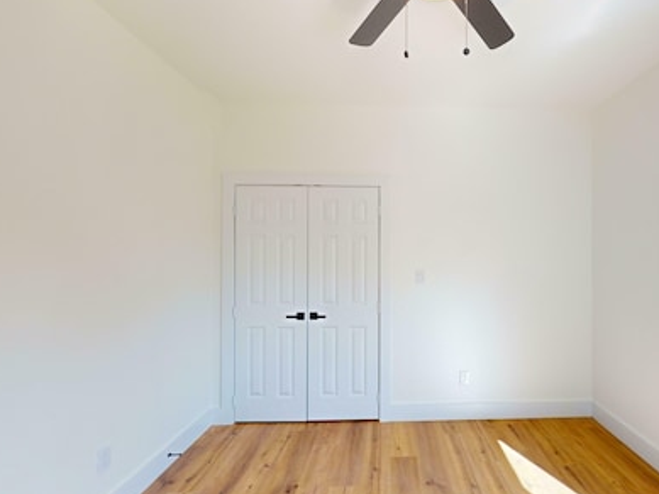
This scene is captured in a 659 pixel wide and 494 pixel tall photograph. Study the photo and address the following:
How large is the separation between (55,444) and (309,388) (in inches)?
68.3

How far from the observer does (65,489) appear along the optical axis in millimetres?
2041

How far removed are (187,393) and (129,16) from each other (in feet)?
7.83

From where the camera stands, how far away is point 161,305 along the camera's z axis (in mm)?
2810

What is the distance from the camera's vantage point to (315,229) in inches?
133

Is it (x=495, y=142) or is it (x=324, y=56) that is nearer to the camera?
(x=324, y=56)

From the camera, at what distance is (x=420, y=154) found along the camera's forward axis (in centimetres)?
324

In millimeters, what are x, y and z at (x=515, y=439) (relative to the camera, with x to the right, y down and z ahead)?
(1415, 1453, 2704)

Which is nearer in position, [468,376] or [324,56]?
[324,56]

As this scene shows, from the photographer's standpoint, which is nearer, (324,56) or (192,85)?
(324,56)

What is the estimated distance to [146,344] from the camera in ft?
8.67

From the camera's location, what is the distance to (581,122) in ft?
9.92

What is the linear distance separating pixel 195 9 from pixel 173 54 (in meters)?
0.60

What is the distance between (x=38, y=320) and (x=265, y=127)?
6.94 ft

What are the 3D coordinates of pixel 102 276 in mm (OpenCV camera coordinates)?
(-1115, 158, 2307)

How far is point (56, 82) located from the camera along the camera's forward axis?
2.05 metres

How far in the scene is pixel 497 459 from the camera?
8.05 ft

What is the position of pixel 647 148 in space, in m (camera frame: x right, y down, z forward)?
(2.16, -0.68, 2.28)

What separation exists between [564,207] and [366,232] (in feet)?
5.63

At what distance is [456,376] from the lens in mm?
3143

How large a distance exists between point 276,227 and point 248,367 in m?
1.19
